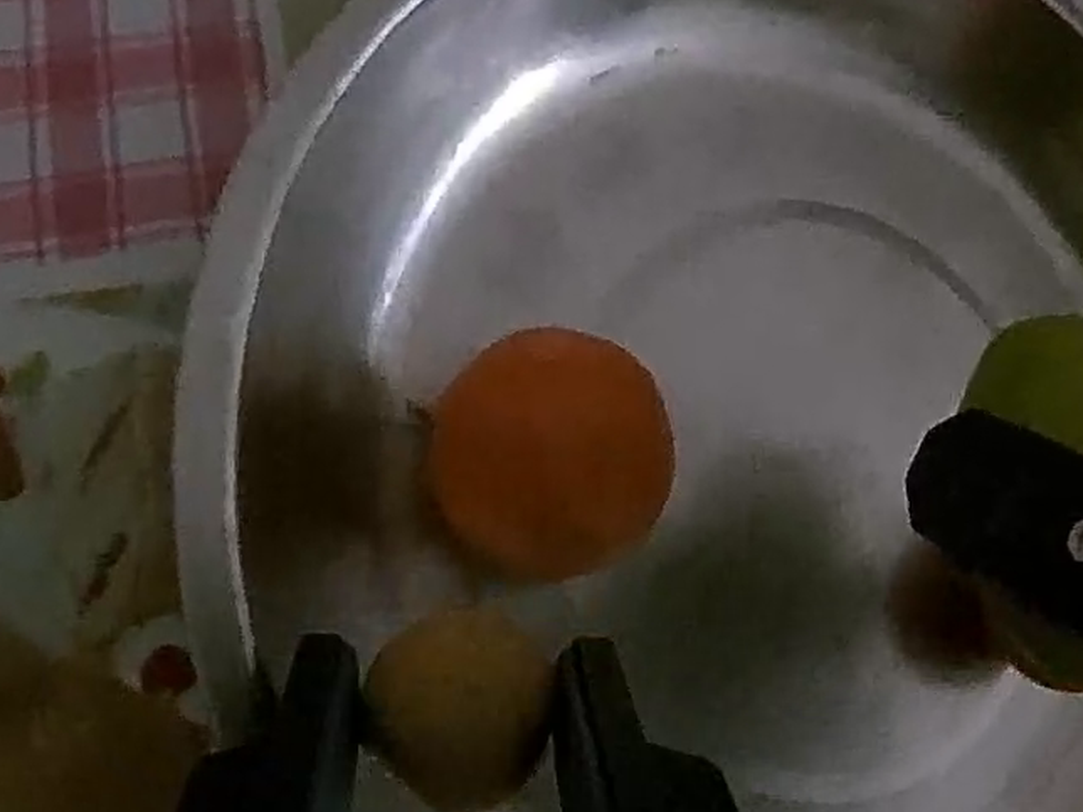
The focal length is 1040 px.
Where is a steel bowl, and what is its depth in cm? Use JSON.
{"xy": [762, 84], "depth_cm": 19.7}
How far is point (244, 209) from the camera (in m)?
0.137
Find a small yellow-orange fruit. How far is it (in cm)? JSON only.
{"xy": [458, 715], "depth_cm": 10.8}
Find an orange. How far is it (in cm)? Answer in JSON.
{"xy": [552, 454], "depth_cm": 14.1}
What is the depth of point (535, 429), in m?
0.142
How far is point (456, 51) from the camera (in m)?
0.163
